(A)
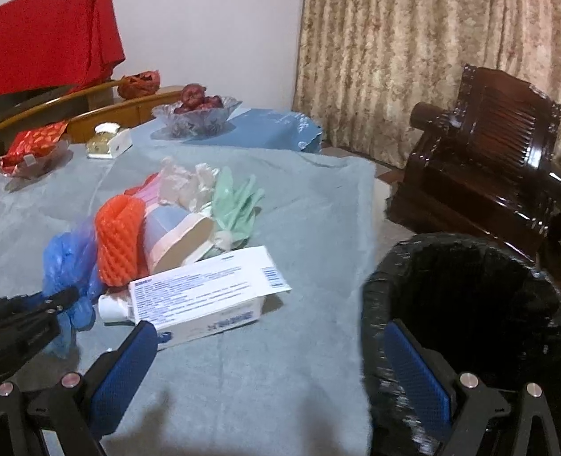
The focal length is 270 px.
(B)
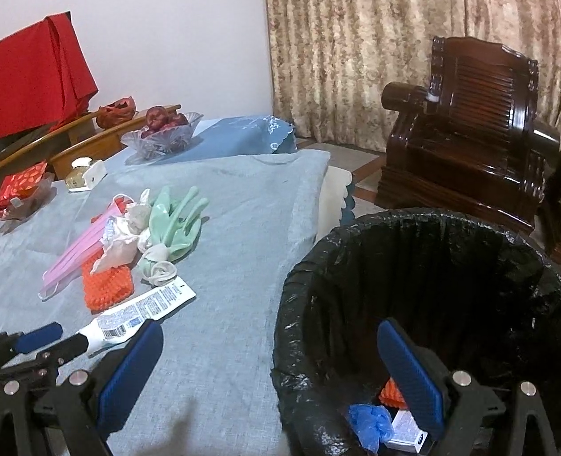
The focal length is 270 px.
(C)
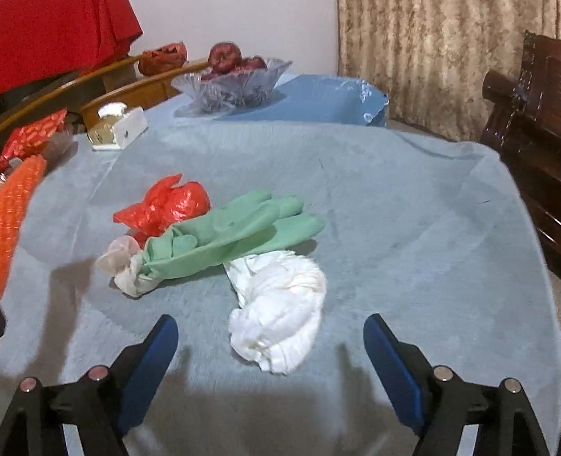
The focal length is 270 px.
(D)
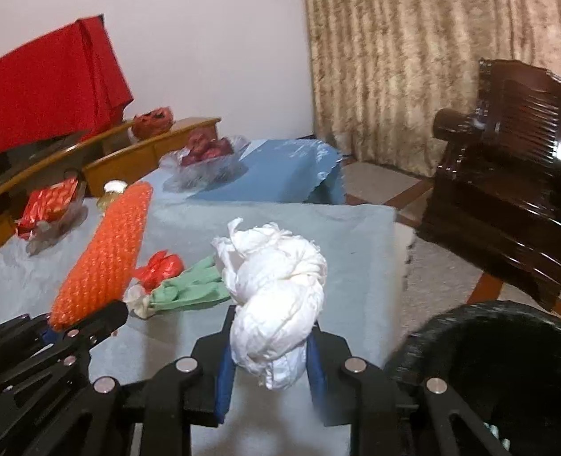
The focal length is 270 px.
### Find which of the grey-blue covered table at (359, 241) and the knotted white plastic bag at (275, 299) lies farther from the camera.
The grey-blue covered table

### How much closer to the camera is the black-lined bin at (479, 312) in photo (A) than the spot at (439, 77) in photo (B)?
36.8 inches

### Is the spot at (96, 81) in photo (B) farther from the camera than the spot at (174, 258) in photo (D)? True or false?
True

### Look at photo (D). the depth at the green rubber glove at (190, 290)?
Approximately 13.1 inches

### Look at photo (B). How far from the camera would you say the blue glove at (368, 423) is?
Approximately 11.6 inches

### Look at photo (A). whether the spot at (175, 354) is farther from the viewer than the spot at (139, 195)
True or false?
False

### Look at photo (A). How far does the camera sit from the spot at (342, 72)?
Approximately 79.1 inches

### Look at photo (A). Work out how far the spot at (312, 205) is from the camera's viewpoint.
Approximately 15.7 inches

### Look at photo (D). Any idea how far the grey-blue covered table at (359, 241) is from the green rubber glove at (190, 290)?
Approximately 9.6 inches

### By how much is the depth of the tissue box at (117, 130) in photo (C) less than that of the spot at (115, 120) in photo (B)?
32.5 inches

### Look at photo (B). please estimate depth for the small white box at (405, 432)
Approximately 10.3 inches

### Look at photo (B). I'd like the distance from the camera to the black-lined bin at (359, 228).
Approximately 11.6 inches

